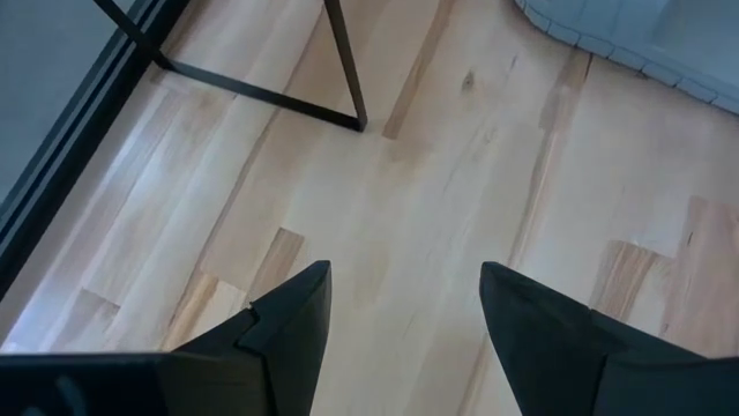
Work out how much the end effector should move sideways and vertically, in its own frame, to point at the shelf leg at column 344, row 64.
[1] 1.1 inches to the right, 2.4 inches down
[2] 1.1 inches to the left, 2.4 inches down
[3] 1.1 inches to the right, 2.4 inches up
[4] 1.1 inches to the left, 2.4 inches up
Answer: [4]
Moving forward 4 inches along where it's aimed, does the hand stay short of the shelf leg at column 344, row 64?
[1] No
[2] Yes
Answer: [2]
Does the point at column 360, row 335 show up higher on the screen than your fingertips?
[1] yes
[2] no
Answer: [2]
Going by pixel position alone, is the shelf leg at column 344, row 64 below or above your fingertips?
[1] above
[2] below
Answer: [1]
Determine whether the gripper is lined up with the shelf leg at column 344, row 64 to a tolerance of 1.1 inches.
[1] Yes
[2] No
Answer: [2]
